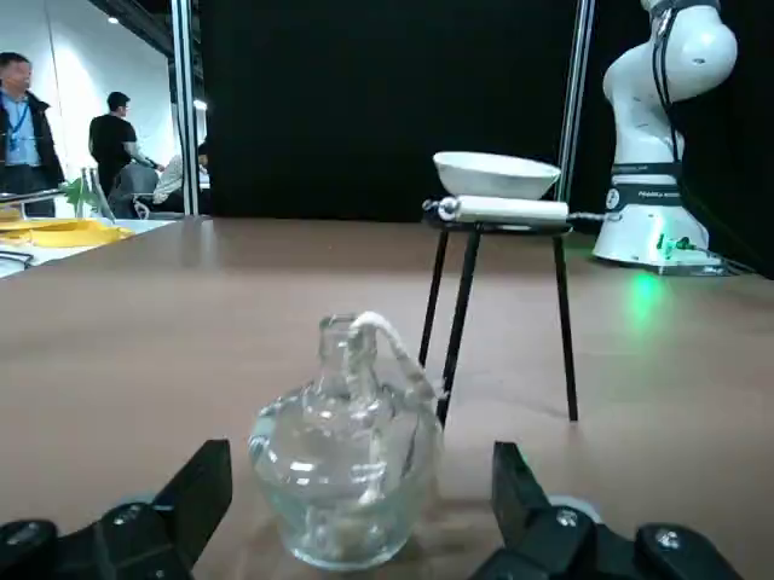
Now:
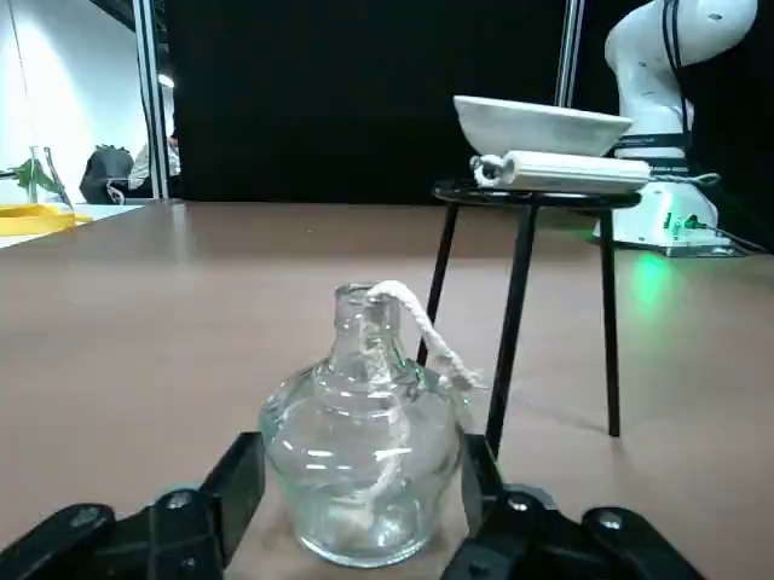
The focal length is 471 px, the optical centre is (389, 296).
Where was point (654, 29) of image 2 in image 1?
[646, 69]
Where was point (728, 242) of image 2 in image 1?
[718, 262]
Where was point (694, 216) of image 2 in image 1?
[686, 238]
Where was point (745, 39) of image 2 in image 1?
[729, 78]
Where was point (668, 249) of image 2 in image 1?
[660, 268]
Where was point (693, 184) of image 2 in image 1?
[684, 208]
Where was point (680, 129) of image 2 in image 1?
[671, 159]
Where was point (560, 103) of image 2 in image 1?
[567, 129]
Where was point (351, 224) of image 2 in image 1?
[368, 240]
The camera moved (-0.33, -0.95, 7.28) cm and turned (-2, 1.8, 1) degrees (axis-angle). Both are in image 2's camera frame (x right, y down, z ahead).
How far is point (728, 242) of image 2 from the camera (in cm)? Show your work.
Match in image 1: (718, 262)
Lens distortion: small
Corrected for the turn = (718, 262) rotated by (2, -1.8, -1) degrees = (697, 241)
Parallax in x = 697 − 728 = -31 px
Pixels from centre = 697 − 389 = 308 px
Depth = (focal length × move right − pixels from centre × move ahead) / parallax = (471 × (-0.33) − 308 × 7.28) / (-31) = (-155.43 − 2242.24) / (-31) = -2397.67 / (-31) = 77.3 cm
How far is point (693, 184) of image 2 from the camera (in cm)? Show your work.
Match in image 1: (684, 208)
Lens distortion: small
Corrected for the turn = (684, 208) rotated by (2, -1.8, -1) degrees = (664, 188)
Parallax in x = 664 − 693 = -29 px
Pixels from centre = 664 − 389 = 275 px
Depth = (focal length × move right − pixels from centre × move ahead) / parallax = (471 × (-0.33) − 275 × 7.28) / (-29) = (-155.43 − 2002) / (-29) = -2157.43 / (-29) = 74.4 cm
